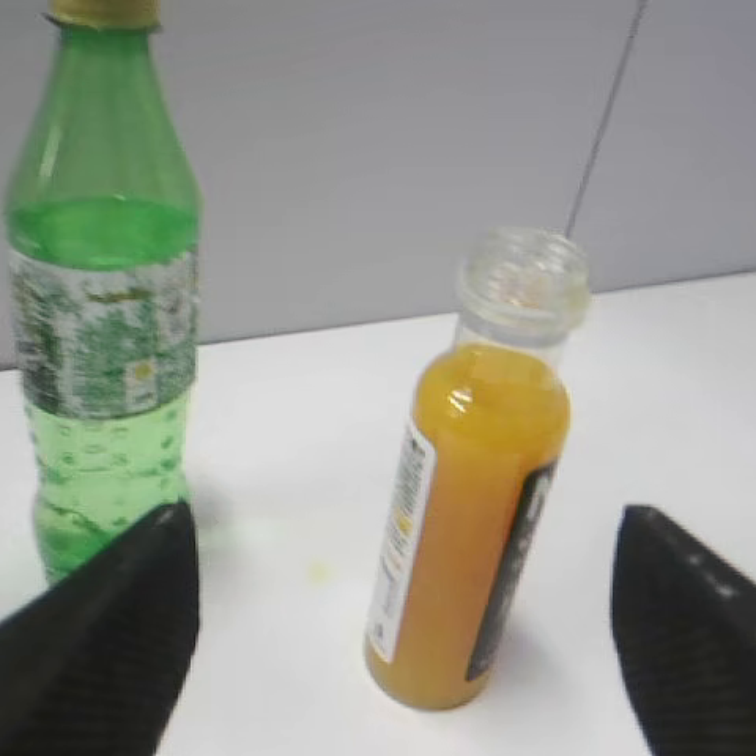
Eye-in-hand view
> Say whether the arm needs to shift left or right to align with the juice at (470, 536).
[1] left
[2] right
[2] right
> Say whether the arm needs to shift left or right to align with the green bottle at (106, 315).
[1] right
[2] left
[2] left
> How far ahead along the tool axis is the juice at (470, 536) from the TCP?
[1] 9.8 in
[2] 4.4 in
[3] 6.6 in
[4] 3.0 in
[2] 4.4 in
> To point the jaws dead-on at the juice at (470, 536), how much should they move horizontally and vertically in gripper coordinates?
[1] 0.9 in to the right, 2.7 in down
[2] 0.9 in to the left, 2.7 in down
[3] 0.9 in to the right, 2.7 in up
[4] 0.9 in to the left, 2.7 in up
[1] 0.9 in to the right, 2.7 in down
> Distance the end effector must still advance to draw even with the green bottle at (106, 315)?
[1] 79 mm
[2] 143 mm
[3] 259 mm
[2] 143 mm
